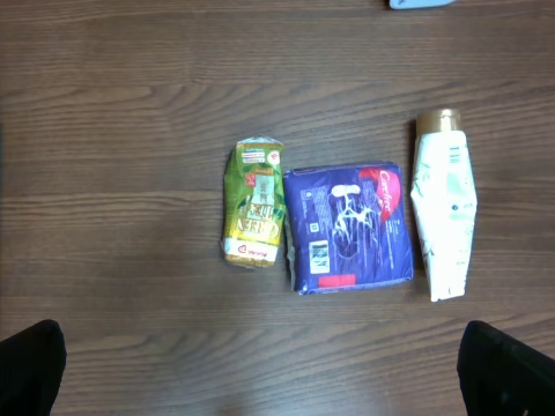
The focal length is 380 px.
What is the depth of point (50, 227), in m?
0.42
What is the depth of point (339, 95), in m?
0.45
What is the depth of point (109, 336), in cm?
41.9
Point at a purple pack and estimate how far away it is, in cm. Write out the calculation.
Location: (349, 254)
Edges: (342, 166), (353, 289)
Size in the image = sqrt((353 - 342)^2 + (289 - 166)^2) = 123 px
Physical size: about 12.5 cm
Depth = focal length * physical size / size in the image = 380 * 12.5 / 123 = 38.6 cm
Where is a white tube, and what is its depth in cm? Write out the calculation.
Location: (444, 192)
Edges: (429, 111), (460, 294)
Size in the image = sqrt((460 - 429)^2 + (294 - 111)^2) = 186 px
Physical size: about 20.7 cm
Depth = focal length * physical size / size in the image = 380 * 20.7 / 186 = 42.3 cm
